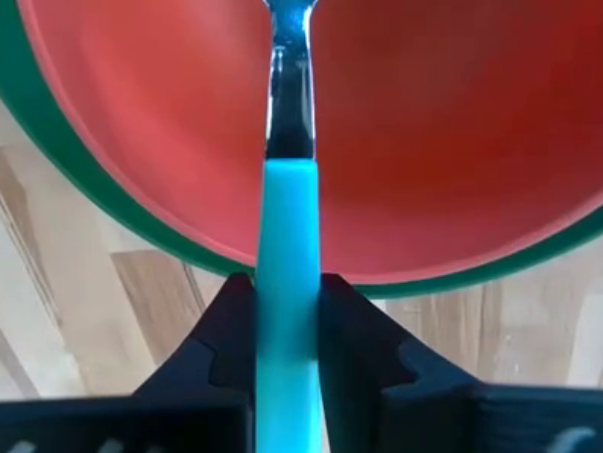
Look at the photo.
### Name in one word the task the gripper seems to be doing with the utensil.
Grasping

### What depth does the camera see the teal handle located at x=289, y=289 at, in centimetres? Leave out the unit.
9.7

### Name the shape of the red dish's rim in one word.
Round

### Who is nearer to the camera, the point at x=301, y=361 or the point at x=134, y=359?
point at x=301, y=361

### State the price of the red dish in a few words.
Can't tell from the photo.

